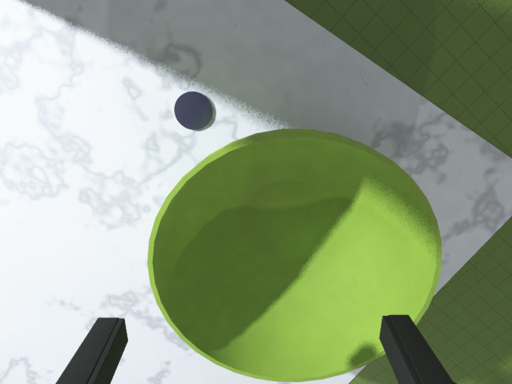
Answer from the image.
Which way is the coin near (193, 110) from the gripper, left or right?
left
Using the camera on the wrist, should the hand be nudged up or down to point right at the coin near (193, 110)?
up
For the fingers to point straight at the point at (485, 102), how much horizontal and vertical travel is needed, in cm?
15.3 cm right / 7.1 cm up
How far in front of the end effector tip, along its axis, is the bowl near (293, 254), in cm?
approx. 12.7 cm
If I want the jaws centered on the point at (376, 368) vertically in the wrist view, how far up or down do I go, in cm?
16.1 cm down
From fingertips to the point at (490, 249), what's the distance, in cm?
approx. 22.5 cm
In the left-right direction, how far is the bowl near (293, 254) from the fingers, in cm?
3.1 cm right
